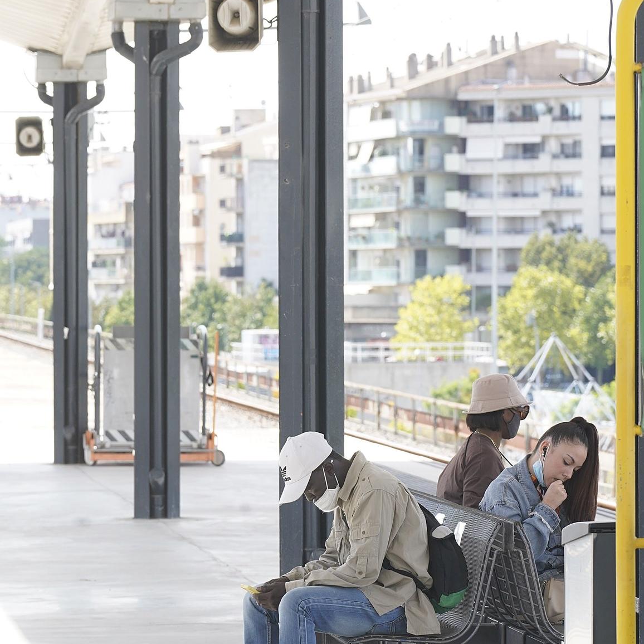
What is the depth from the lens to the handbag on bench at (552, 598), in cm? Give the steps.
Edge pixels: (553, 577), (553, 625)
Real size parallel to the image plane ≈ 18.1 cm
Apparent size = 625 − 577 = 48 px
Focal length ≈ 3090 px
Depth = focal length × real size / apparent size = 3090 × 18.1 / 48 = 1165.2 cm
